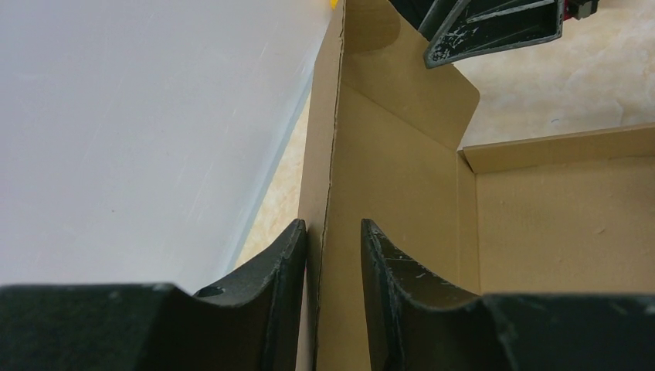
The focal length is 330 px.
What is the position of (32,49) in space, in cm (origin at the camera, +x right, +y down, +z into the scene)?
(-27.7, -12.5, 30.4)

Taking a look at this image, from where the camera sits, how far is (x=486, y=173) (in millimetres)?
356

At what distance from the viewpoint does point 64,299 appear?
33mm

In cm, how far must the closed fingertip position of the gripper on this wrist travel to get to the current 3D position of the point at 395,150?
11.7

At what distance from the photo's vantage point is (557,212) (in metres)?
0.316

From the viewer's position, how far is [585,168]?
1.018 feet

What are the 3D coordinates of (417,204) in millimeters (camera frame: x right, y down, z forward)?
(65, 15, 258)

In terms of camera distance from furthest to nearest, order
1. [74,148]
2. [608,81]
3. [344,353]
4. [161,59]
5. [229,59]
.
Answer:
[229,59], [161,59], [74,148], [608,81], [344,353]

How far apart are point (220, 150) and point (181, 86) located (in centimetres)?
10.5

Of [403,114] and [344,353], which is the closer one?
[344,353]

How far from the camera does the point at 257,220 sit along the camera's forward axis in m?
0.526

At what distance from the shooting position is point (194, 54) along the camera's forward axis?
1.395ft

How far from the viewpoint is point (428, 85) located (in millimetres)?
248

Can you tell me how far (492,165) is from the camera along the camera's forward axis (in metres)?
0.342

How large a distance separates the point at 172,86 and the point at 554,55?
44.5 centimetres

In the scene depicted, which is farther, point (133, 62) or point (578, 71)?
point (133, 62)

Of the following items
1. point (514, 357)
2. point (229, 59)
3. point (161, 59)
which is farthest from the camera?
point (229, 59)

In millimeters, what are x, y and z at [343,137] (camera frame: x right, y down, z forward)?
(7, -30, 210)

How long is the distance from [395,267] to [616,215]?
30.5 centimetres

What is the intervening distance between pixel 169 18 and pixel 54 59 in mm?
127

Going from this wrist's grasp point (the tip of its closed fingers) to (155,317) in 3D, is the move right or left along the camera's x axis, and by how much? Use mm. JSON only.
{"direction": "left", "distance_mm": 17}

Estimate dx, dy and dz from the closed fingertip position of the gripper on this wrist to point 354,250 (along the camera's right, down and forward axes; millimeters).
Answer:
(12, 19, 46)

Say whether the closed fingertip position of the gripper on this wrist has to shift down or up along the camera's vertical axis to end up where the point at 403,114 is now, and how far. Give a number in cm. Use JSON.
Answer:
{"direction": "up", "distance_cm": 7.3}

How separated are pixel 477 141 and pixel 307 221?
0.296 meters

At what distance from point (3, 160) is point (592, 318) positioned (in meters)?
0.434

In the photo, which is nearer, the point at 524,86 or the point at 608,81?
the point at 608,81

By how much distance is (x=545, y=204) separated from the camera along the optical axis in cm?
32.3
